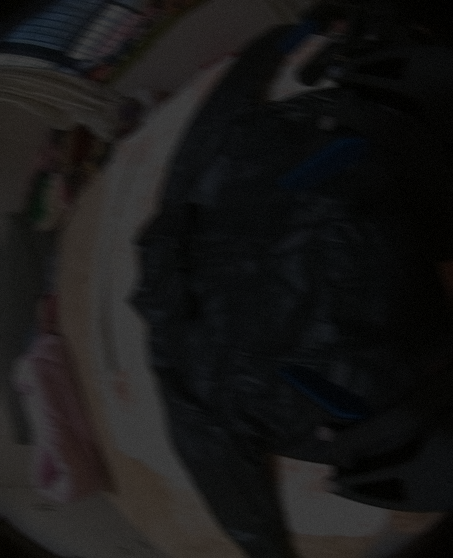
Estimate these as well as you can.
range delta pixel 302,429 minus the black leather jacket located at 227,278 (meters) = -0.095
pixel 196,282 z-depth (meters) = 0.292
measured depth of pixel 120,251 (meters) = 0.490
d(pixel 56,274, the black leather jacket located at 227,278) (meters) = 1.627
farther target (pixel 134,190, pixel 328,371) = pixel 134,190
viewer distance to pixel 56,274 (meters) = 1.286
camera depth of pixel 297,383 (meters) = 0.086
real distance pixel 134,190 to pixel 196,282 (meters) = 0.367
